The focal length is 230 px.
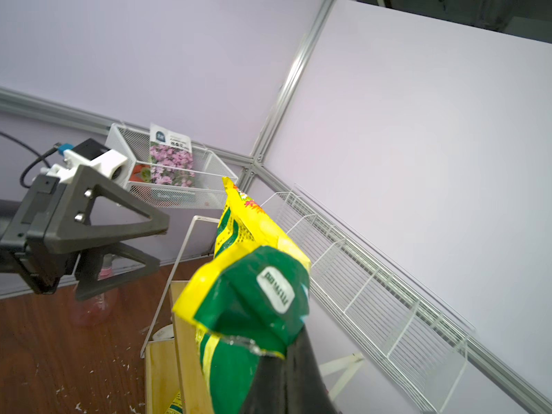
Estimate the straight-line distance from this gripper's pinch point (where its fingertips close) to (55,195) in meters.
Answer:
0.198

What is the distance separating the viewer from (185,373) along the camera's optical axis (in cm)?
36.4

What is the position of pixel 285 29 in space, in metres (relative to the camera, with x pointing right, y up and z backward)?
(0.029, 0.499, -0.687)

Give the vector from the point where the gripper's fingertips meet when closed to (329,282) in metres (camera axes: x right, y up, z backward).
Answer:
(0.162, -0.166, -0.614)

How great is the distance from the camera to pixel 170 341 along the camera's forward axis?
57.6 cm

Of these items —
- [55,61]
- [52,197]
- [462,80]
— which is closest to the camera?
[52,197]

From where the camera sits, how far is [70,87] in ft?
1.459

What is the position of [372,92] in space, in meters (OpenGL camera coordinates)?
(0.277, 0.305, -0.650)

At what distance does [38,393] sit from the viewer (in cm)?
42.8

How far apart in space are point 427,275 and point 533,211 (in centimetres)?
23.0

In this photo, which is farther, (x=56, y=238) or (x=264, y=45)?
(x=264, y=45)

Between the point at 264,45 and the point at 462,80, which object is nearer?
the point at 462,80

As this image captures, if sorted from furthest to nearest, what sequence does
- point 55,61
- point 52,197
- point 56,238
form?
point 55,61, point 52,197, point 56,238

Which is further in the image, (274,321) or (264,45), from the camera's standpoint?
(264,45)

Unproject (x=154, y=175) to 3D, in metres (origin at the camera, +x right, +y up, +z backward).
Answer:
(-0.273, 0.068, -0.530)

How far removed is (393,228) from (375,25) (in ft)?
1.783

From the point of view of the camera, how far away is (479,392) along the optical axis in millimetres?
507

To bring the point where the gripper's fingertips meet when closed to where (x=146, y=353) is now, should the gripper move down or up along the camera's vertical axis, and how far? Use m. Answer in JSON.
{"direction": "down", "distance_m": 0.253}

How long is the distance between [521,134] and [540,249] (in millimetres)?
218

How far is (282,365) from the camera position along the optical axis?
7.2 centimetres

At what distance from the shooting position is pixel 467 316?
0.495 metres

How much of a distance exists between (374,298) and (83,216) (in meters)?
0.665

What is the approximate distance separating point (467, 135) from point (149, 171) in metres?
0.735

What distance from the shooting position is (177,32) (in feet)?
1.678

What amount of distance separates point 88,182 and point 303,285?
19.0 centimetres

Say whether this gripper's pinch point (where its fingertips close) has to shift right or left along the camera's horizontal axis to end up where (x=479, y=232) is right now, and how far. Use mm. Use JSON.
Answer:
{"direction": "right", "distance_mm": 439}

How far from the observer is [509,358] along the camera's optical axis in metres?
0.452
